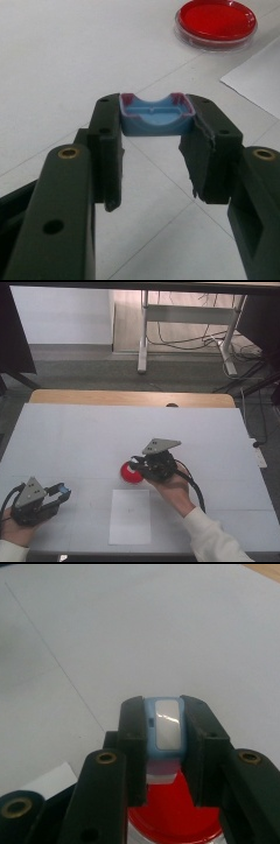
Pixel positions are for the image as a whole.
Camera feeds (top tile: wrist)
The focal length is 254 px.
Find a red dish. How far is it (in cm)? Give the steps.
Pixel: (217, 21)
Opposite edges: (178, 23), (256, 23)
Span in pixels = 256 - 178 = 78 px
Physical span ≈ 7.5 cm
Depth = focal length * physical span / span in pixels = 254 * 7.5 / 78 = 24.4 cm
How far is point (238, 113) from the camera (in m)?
0.190
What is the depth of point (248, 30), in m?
0.235
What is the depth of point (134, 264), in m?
0.128
